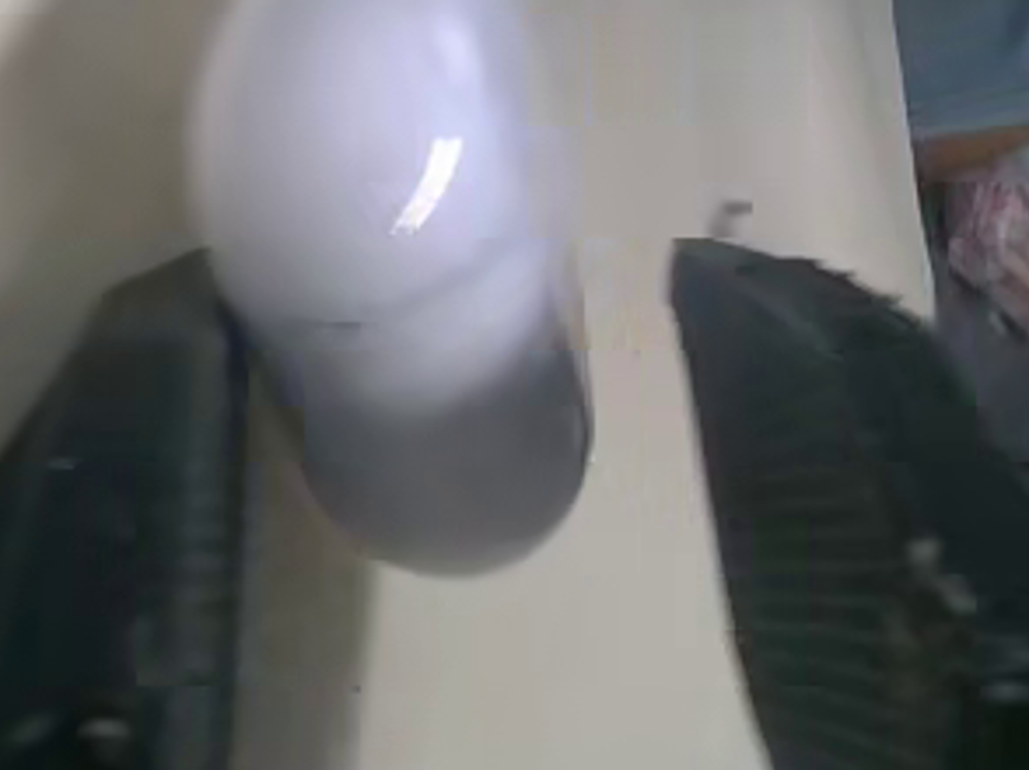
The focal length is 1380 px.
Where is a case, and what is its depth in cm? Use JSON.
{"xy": [390, 201], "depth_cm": 7.4}
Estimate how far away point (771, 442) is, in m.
0.08
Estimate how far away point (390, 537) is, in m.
0.09
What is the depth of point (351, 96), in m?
0.07
